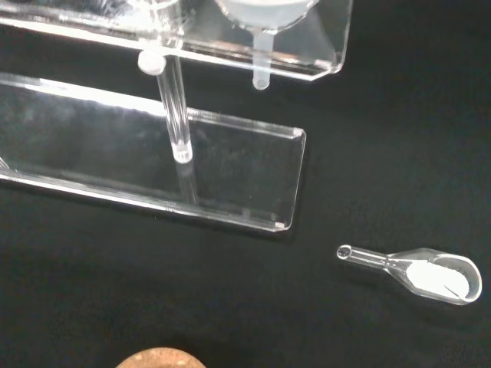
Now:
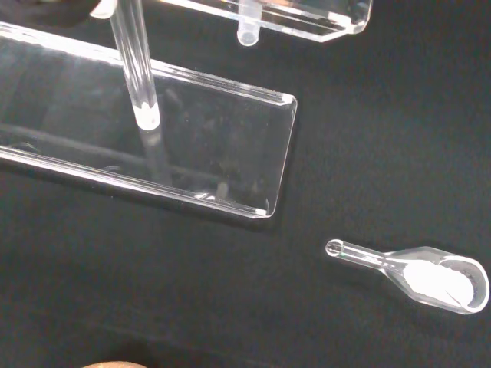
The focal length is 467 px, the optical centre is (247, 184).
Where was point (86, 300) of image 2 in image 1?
[137, 302]
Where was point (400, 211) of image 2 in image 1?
[399, 221]
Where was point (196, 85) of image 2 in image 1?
[220, 125]
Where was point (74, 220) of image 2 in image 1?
[126, 238]
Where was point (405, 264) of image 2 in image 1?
[405, 263]
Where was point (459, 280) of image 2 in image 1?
[455, 276]
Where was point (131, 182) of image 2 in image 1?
[170, 206]
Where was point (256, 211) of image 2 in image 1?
[276, 224]
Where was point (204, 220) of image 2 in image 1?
[232, 234]
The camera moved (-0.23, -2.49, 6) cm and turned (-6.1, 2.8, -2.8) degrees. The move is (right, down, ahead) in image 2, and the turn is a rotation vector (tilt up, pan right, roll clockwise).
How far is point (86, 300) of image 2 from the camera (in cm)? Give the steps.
In image 1: (137, 302)
Lens distortion: small
Without the rotation = (137, 302) rotated by (6.1, -2.8, 2.8) degrees = (111, 246)
Shift in y = 246 − 300 = -54 px
Pixels from centre = 246 − 184 = 62 px
Depth = (focal length × move down − pixels from centre × move ahead) ÷ shift = (467 × (-2.49) − 62 × 6) ÷ (-54) = (-1162.83 − 372) ÷ (-54) = -1534.83 ÷ (-54) = 28.4 cm
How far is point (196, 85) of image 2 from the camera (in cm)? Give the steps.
In image 1: (220, 125)
Lens distortion: small
Without the rotation = (220, 125) rotated by (6.1, -2.8, 2.8) degrees = (200, 71)
Shift in y = 71 − 85 = -14 px
Pixels from centre = 71 − 184 = -113 px
Depth = (focal length × move down − pixels from centre × move ahead) ÷ shift = (467 × (-2.49) − (-113) × 6) ÷ (-14) = (-1162.83 − (-678)) ÷ (-14) = -484.83 ÷ (-14) = 34.6 cm
